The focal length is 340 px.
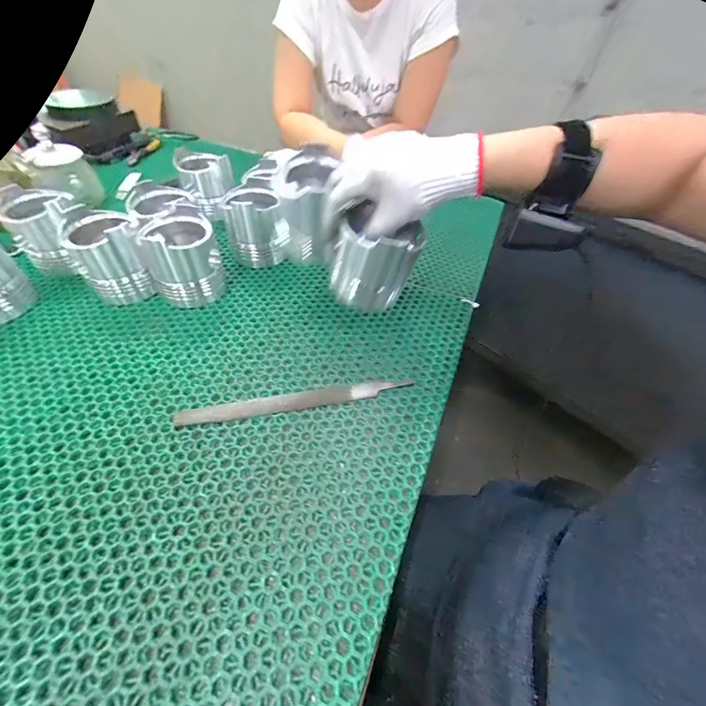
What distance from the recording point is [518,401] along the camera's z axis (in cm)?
110.8

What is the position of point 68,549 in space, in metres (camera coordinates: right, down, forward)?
(-0.214, 0.148, 0.255)

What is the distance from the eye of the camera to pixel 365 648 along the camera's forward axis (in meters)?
0.226

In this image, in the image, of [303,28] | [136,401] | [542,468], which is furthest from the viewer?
[542,468]

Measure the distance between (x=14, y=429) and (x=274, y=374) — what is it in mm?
241

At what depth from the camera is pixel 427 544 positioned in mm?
431

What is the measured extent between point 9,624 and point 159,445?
0.138m

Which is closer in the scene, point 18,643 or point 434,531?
point 18,643

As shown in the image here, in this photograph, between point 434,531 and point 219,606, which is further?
point 434,531

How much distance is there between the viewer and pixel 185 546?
0.852 ft

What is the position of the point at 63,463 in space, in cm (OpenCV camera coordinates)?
(-25.3, 9.7, 29.6)

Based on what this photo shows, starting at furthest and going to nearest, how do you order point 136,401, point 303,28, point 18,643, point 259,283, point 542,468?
point 542,468
point 303,28
point 259,283
point 136,401
point 18,643

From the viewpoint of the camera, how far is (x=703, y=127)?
251mm

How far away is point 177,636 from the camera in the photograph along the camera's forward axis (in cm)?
22.5

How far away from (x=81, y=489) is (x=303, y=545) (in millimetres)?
193

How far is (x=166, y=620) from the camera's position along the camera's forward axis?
9.07 inches

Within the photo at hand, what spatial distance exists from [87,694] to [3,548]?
0.127 meters

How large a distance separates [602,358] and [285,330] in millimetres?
844

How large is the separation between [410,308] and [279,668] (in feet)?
1.240

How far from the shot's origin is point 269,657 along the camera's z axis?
22.2cm

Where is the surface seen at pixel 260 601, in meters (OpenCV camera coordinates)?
(-0.066, 0.176, 0.241)

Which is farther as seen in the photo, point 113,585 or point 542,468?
point 542,468

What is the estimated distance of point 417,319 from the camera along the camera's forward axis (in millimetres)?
445
